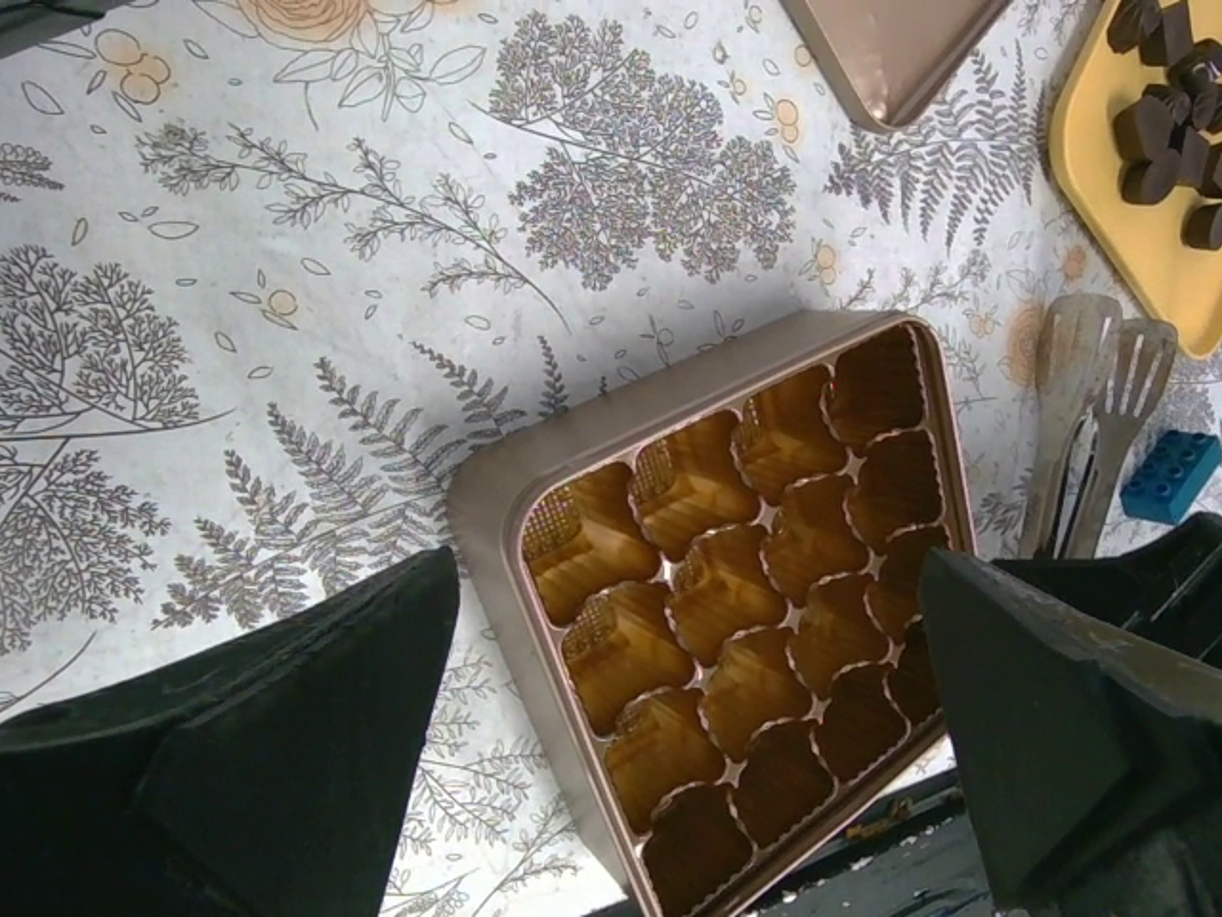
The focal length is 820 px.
approx. length of the blue toy brick at <1173, 472>: 6.6 cm.
